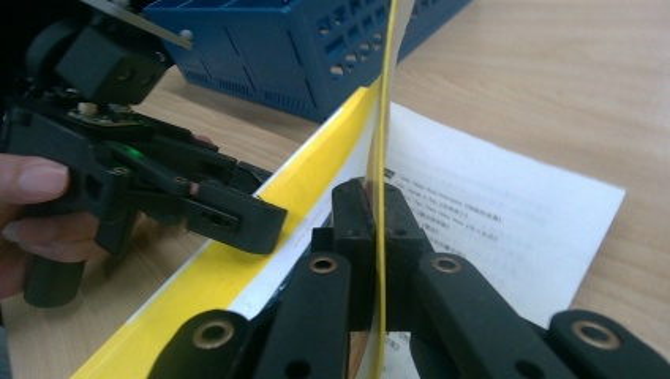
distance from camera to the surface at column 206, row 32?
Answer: 30.5 centimeters.
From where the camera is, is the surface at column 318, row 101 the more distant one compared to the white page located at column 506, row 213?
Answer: Yes.
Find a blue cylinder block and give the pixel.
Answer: I can't find the blue cylinder block in this picture.
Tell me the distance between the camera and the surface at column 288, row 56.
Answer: 24.4 centimeters.
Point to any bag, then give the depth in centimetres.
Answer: I can't spot any bag.
